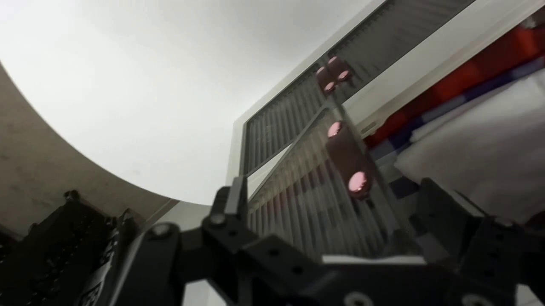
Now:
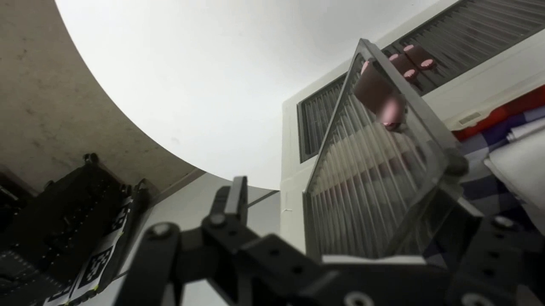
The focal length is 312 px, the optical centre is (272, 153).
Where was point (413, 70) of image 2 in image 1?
[332, 83]
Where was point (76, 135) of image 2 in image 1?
[54, 174]
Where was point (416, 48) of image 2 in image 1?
[336, 61]
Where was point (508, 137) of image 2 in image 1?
[410, 140]
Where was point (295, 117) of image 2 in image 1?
[241, 138]
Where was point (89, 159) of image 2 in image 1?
[69, 196]
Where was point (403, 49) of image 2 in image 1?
[329, 61]
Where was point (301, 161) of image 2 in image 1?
hidden
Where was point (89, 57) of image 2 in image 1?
[37, 102]
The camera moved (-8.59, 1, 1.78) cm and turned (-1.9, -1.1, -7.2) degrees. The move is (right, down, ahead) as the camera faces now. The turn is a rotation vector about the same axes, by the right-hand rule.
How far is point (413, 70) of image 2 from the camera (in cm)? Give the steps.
Match in image 1: (332, 83)
Lens distortion: small
Without the rotation = (332, 83) rotated by (1.9, 1.1, 7.2) degrees = (348, 80)
Shift in x = 348 − 413 = -65 px
Pixels from centre = 348 − 272 = 76 px
Depth = (focal length × move right − pixels from centre × move ahead) / shift = (312 × (-8.59) − 76 × 1.78) / (-65) = (-2680.08 − 135.28) / (-65) = -2815.36 / (-65) = 43.3 cm
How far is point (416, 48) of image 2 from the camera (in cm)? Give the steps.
Match in image 1: (336, 61)
Lens distortion: small
Without the rotation = (336, 61) rotated by (1.9, 1.1, 7.2) degrees = (355, 59)
Shift in x = 355 − 416 = -61 px
Pixels from centre = 355 − 272 = 83 px
Depth = (focal length × move right − pixels from centre × move ahead) / shift = (312 × (-8.59) − 83 × 1.78) / (-61) = (-2680.08 − 147.74) / (-61) = -2827.82 / (-61) = 46.4 cm
